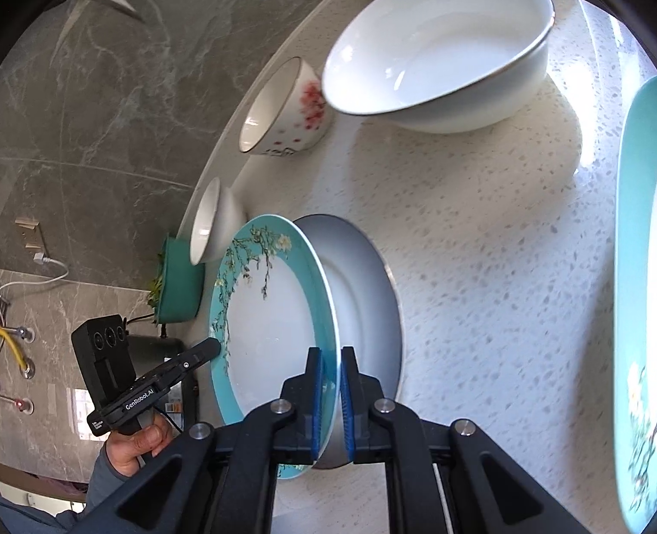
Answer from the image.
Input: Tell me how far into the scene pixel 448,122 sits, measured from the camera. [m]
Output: 0.107 meters
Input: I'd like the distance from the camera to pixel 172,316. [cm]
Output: 44.4 centimeters
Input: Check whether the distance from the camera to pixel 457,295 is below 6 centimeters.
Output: No
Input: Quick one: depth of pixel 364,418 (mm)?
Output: 71 millimeters
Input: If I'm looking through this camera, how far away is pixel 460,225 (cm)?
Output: 14.0 centimeters
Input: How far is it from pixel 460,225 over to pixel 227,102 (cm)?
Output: 33.7 centimeters
